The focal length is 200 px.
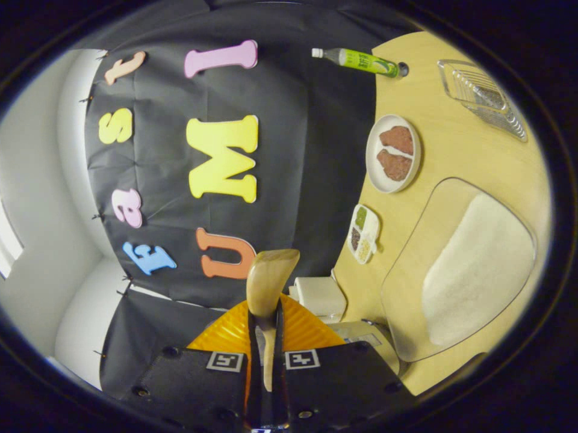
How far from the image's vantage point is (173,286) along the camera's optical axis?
92.4 cm

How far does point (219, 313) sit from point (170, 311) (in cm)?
32.4

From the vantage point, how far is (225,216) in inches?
30.05

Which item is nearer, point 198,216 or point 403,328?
point 403,328

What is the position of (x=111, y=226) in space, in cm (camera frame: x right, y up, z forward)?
(-103.6, -6.0, 77.6)

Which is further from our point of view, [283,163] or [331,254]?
[331,254]

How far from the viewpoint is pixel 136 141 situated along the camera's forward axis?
1.933 ft

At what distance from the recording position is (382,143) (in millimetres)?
463

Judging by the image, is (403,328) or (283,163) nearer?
(403,328)

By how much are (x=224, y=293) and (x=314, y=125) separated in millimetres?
993

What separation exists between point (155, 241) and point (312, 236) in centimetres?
78.6

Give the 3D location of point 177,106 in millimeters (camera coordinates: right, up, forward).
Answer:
(-401, 490, 532)

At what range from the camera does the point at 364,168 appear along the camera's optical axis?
64.5cm

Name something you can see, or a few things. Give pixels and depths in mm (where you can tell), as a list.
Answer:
- plate [392,153]: 433 mm
- wooden spoon [268,282]: 98 mm
- clear container [468,265]
- green bottle [357,58]
- clear ribbed tray [483,97]

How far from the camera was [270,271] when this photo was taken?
9.8 cm

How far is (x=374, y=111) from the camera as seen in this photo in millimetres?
541

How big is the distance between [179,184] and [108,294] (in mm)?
1792

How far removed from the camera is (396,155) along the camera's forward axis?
0.420 m
